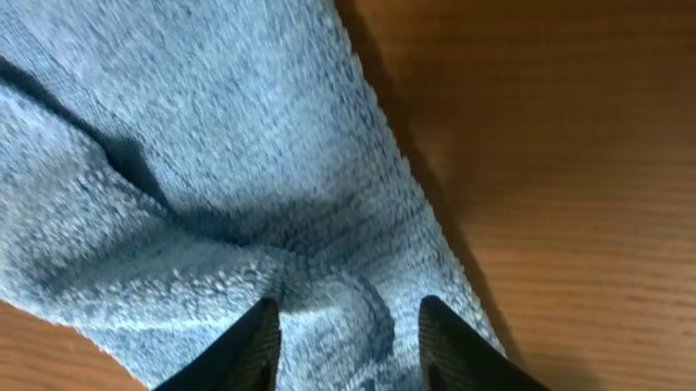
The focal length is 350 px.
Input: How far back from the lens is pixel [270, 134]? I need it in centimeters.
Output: Estimated at 10.7 cm.
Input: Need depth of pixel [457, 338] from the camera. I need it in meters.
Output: Depth: 0.069 m.
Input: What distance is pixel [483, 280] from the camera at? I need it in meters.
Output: 0.120 m from the camera.
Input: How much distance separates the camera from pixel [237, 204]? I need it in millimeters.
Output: Around 116 mm.
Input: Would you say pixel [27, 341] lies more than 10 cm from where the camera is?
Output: Yes
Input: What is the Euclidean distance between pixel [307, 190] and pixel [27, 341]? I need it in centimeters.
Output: ~16.9 cm
